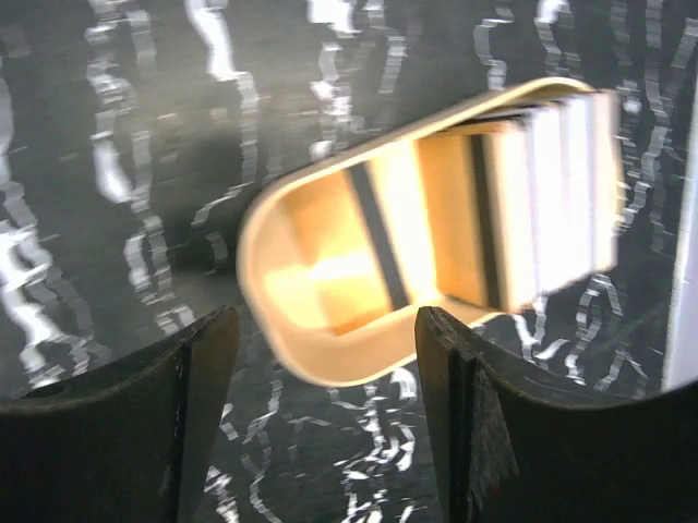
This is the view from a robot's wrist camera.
<question>Need depth of the surface at (493, 397) from the camera.
Options: 76 millimetres | 142 millimetres</question>
<answer>76 millimetres</answer>
<question>Out of the surface at (374, 475) and the surface at (450, 88), which one is the farther away?
Options: the surface at (450, 88) | the surface at (374, 475)</question>
<answer>the surface at (374, 475)</answer>
<question>Tell me the distance from the viewpoint to the surface at (464, 328).
Options: 118 millimetres | 48 millimetres | 75 millimetres | 30 millimetres</question>
<answer>118 millimetres</answer>
<question>Find how much deeper the surface at (640, 388) is than the surface at (392, 391) in this image.
Options: 31 millimetres | 15 millimetres | 63 millimetres | 7 millimetres</question>
<answer>63 millimetres</answer>
<question>At what distance from the camera does the surface at (38, 235) appear?
Options: 390 millimetres | 190 millimetres | 92 millimetres</question>
<answer>190 millimetres</answer>
<question>Tell me the distance between the surface at (493, 397) and the surface at (464, 328).
Options: 43 millimetres | 66 millimetres</question>
<answer>43 millimetres</answer>
